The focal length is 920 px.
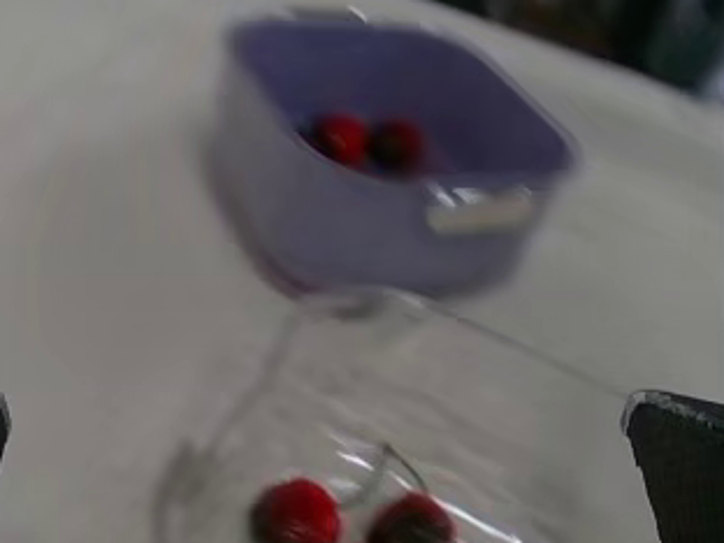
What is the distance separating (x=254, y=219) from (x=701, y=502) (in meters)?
0.338

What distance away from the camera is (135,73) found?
529mm

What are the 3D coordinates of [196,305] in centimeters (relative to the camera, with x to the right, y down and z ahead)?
(-7.1, 1.5, 38.5)

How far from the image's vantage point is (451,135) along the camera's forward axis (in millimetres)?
510

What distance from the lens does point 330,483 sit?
33.1 centimetres

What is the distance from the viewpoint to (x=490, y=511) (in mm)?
348

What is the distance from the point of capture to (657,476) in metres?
0.099

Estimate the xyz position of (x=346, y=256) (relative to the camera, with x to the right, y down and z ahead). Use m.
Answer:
(-0.007, -0.006, 0.396)

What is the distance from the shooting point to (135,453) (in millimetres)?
309

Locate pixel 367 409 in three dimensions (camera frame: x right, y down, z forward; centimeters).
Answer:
(0.2, 5.6, 36.8)

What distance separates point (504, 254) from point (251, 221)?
122 millimetres

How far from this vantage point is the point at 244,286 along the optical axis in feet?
1.332

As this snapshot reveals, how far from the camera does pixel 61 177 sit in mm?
431

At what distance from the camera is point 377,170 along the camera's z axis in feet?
1.606
